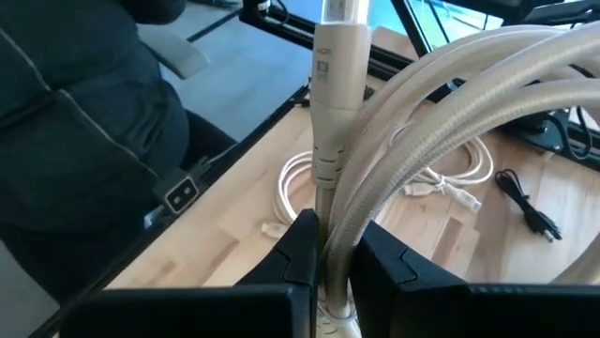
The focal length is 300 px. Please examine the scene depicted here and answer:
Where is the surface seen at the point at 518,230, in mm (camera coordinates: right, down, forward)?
(303, 85, 426)

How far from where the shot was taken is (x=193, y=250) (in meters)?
0.399

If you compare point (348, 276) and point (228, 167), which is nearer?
point (348, 276)

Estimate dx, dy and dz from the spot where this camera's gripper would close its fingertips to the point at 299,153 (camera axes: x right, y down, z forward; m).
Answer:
(-0.020, -0.047, 0.389)

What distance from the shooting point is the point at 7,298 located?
3.777ft

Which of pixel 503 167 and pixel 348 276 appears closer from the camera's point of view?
pixel 348 276

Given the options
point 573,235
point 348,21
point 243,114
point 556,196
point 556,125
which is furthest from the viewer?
point 243,114

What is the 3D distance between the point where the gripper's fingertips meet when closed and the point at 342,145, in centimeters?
3.1

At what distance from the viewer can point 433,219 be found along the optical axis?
0.433 meters

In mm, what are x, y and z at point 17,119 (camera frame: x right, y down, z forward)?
(-395, -70, 411)

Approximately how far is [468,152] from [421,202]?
0.466 ft

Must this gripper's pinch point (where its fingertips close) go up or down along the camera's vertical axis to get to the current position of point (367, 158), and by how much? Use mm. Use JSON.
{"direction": "up", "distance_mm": 22}

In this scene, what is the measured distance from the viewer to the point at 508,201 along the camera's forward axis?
45.4 cm

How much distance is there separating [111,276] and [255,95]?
5.658 ft

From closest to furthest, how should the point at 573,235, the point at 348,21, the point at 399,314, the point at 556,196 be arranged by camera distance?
the point at 399,314, the point at 348,21, the point at 573,235, the point at 556,196

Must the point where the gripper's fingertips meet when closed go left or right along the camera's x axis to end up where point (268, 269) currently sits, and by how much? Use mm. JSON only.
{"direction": "left", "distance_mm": 18}

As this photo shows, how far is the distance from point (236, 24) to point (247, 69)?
63.9cm

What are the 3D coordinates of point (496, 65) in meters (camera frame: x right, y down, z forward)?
(0.044, -0.024, 0.068)

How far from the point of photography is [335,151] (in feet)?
0.307

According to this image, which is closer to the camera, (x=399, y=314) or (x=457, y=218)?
(x=399, y=314)

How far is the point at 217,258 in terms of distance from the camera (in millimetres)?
392

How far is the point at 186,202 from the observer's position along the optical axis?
42.1 cm

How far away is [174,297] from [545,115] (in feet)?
2.058

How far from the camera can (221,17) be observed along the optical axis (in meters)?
2.570

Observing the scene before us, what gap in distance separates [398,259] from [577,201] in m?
0.553

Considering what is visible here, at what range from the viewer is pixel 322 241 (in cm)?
9.4

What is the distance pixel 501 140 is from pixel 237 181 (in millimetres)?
457
